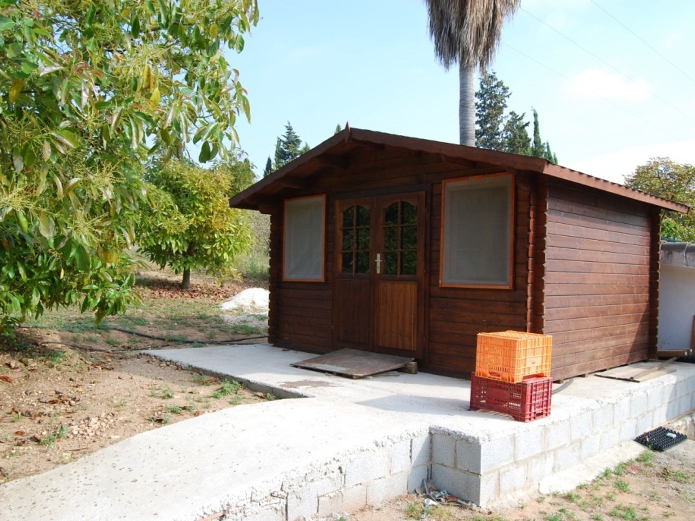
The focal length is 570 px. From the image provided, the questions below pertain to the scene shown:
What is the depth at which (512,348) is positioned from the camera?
14.4 feet

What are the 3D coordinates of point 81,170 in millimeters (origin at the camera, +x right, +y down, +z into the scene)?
(-1660, -561, 3555)

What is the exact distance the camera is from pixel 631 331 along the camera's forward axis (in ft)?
23.5

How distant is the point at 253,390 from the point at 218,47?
3219mm

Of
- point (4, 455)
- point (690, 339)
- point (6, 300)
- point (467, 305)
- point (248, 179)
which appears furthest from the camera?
point (248, 179)

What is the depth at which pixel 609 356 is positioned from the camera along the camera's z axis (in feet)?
21.9

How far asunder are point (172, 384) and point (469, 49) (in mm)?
9005

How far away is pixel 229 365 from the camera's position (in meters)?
6.58

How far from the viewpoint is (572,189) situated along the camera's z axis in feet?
19.5

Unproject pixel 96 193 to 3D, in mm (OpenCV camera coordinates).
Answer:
(-1524, -407, 3463)

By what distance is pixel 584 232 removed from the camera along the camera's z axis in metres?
6.14

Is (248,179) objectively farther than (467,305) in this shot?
Yes

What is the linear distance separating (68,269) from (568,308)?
4941 millimetres

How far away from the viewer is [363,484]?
375 cm

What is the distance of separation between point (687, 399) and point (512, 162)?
3971 mm

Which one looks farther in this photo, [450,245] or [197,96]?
[450,245]

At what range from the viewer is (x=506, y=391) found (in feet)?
14.5

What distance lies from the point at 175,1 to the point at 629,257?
5890 mm

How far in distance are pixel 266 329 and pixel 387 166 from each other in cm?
497

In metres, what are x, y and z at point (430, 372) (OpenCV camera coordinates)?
(0.91, 1.23, 6.24)

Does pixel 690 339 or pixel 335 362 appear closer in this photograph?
pixel 335 362

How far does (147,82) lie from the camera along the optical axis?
10.6 ft

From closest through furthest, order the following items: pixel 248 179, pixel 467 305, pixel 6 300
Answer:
pixel 6 300, pixel 467 305, pixel 248 179
